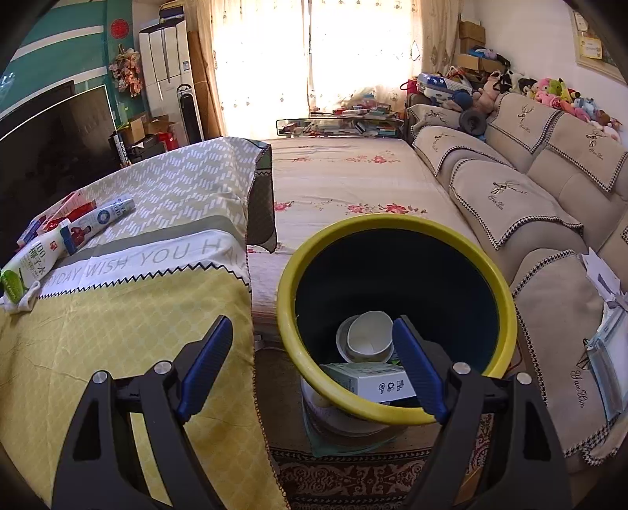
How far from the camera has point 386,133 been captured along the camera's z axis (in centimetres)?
206.0

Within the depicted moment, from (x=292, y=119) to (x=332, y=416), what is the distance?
101.58 inches

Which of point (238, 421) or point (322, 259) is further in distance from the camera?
point (322, 259)

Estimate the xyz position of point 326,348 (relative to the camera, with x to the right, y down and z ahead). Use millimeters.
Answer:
(22, 137, 346)

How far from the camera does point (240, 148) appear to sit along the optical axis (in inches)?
15.61

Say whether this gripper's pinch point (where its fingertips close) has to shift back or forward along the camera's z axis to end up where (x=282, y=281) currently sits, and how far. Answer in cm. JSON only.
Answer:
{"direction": "forward", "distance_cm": 8.7}

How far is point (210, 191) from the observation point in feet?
0.882

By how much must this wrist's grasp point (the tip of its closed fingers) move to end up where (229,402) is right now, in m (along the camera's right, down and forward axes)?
(-0.047, 0.045, -0.018)

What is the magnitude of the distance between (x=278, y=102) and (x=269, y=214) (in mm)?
2377

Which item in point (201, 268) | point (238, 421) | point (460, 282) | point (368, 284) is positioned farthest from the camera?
point (368, 284)

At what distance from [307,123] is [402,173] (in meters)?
1.278

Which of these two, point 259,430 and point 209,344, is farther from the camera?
point 259,430

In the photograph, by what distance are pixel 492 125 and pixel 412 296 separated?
1.924 metres

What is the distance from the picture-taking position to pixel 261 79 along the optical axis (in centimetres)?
207.0

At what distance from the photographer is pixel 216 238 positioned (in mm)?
202

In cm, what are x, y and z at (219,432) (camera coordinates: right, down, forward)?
(-4.9, 9.3, 9.6)

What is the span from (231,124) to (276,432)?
289.1 cm

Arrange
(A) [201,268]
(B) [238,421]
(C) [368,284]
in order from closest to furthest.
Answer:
(B) [238,421] < (A) [201,268] < (C) [368,284]

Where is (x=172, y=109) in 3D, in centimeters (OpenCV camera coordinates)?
(-138.7, -146.6, 177.6)

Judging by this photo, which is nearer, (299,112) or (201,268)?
(201,268)

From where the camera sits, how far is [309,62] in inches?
75.42

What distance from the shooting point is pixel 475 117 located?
1.359 m

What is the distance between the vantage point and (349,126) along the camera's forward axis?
6.978 ft

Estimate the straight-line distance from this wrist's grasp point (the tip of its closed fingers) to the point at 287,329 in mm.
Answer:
58

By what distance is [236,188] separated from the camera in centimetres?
27.5

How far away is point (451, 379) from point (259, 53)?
290.3cm

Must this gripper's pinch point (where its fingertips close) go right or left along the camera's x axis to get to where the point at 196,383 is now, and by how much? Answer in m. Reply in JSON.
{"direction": "left", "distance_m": 0.044}
